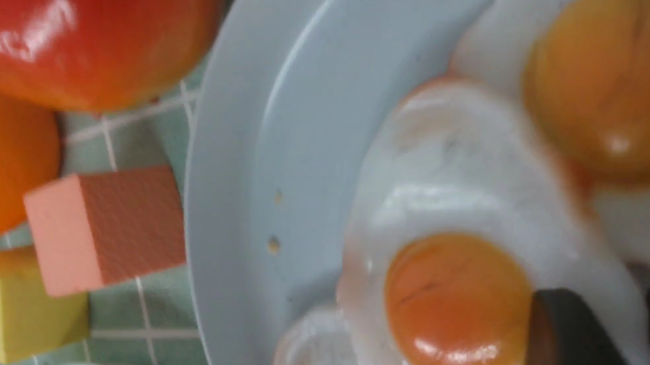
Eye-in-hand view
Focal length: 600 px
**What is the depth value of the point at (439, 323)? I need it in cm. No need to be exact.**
12 centimeters

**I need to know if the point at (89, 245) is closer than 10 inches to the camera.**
yes

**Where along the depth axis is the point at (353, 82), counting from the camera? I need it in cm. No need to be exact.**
16 centimeters

